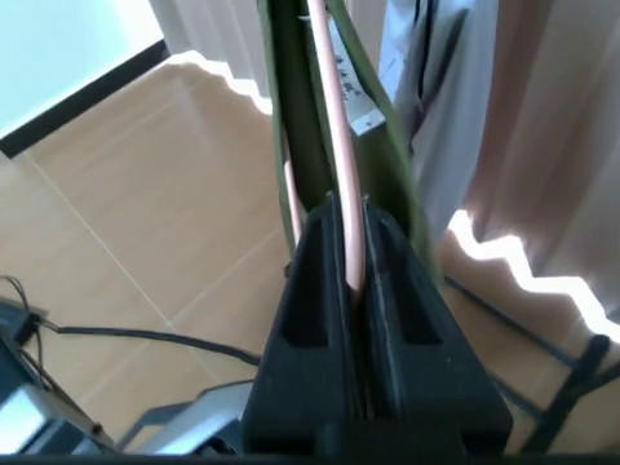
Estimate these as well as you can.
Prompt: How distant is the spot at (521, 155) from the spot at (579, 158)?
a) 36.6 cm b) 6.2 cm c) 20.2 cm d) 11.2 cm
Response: d

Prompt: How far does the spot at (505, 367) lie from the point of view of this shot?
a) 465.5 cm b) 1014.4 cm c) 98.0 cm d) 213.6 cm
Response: c

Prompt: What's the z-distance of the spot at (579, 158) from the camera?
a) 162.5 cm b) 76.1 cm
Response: b

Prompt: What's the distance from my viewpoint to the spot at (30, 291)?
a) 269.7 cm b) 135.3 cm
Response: b

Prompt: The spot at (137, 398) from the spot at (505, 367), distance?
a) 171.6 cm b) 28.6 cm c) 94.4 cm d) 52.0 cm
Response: c

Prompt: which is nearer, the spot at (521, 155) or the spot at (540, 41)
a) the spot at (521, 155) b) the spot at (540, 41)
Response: b

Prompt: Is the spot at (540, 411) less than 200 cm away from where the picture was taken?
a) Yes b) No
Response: a

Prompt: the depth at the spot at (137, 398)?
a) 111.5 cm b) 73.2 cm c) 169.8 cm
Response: a

